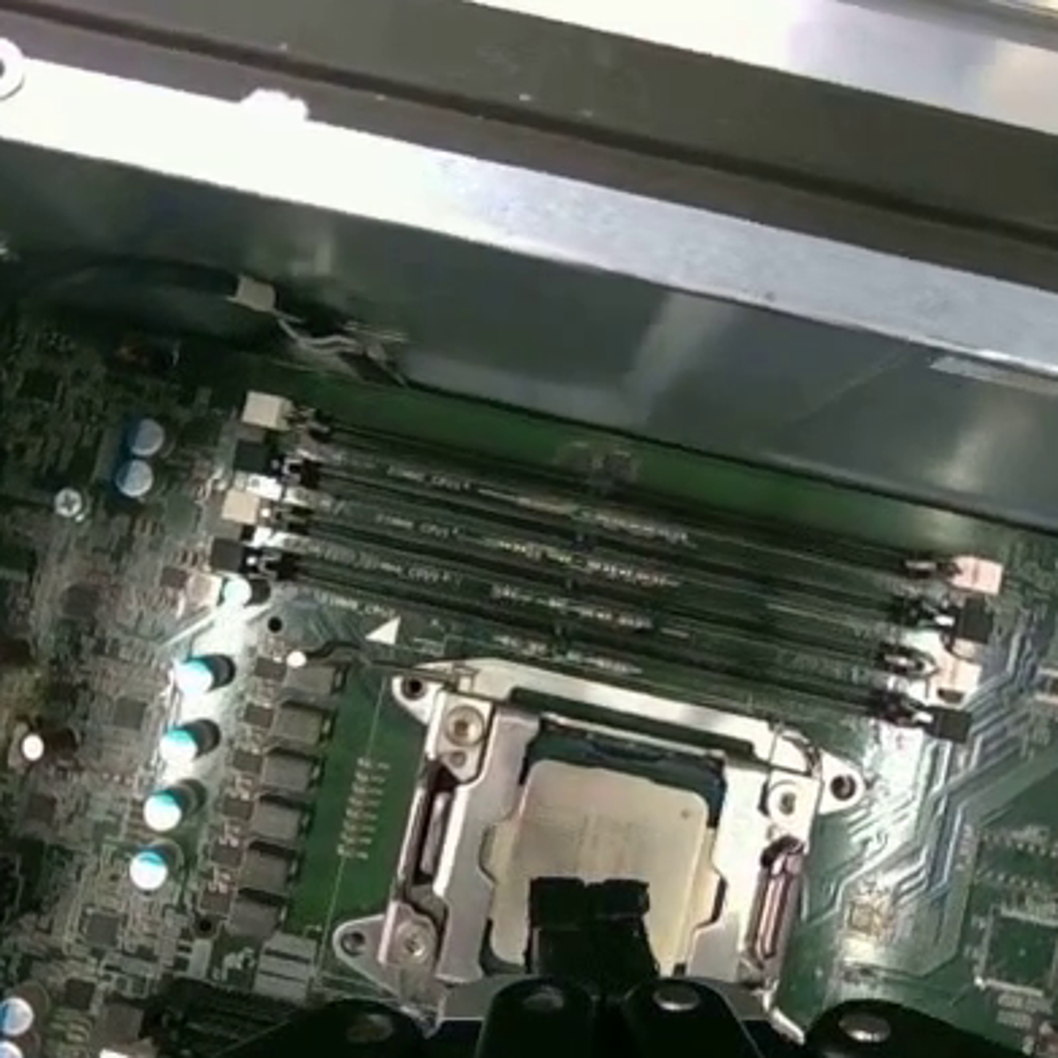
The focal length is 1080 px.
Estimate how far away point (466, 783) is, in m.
0.224
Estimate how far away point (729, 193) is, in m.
0.084
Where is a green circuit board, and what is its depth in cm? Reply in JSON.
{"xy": [1002, 891], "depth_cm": 22.8}
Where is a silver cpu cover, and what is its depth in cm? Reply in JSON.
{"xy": [593, 780], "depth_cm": 22.2}
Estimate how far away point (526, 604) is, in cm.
23.1
